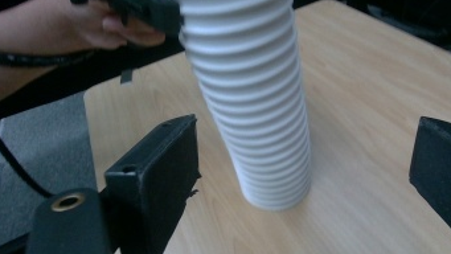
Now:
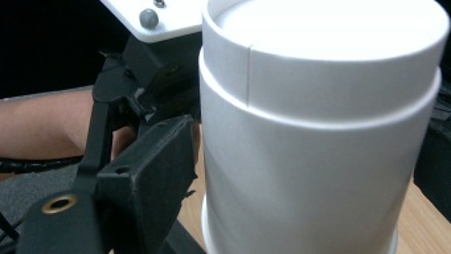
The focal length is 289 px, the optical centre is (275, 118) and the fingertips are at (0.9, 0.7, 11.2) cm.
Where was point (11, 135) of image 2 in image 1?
[18, 28]
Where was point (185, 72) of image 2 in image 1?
out of view
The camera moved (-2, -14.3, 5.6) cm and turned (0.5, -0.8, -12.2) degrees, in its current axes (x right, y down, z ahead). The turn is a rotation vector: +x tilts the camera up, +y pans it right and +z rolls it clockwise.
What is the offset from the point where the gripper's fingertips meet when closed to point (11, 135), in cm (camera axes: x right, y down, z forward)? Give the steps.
In image 1: (18, 28)
Lens distortion: small
With the camera's turn undone = (18, 28) rotated by (-0.5, 0.8, 12.2) degrees = (50, -19)
Disparity in y = -19 - 135 = -154 px
Pixels from centre = -19 - 118 = -137 px
Depth = (focal length * move down - pixels from centre * move ahead) / disparity = (289 * (-14.3) - (-137) * 5.6) / (-154) = (-4132.7 - (-767.2)) / (-154) = -3365.5 / (-154) = 21.9 cm
Right of the camera ~ -20.3 cm
Down from the camera ~ 1.3 cm
Offset = (right, down, depth) - fingertips = (-20.3, 1.3, 21.9) - (0.9, 0.7, 11.2) = (-21.2, 0.6, 10.7) cm
Is that point where the fingertips would close? no
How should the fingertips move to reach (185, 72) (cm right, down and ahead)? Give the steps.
In image 1: out of view, so can't triangulate
Estimated depth ~ 14.9 cm
Right of the camera = (x - centre x) * depth / focal length = (185 - 275) * 14.9 / 289 = -4.6 cm
Down from the camera = (y - centre y) * depth / focal length = (72 - 118) * 14.9 / 289 = -2.4 cm
Offset = (right, down, depth) - fingertips = (-4.6, -2.4, 14.9) - (0.9, 0.7, 11.2) = (-5.5, -3.1, 3.7) cm
Is that point where the fingertips would close? no
